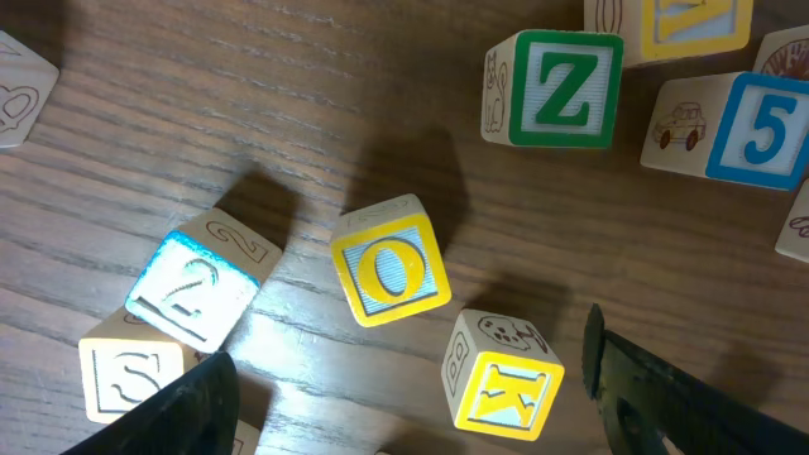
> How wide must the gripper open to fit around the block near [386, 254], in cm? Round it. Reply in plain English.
It measures about 3 cm.
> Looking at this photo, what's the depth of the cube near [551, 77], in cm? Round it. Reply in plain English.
Approximately 11 cm.
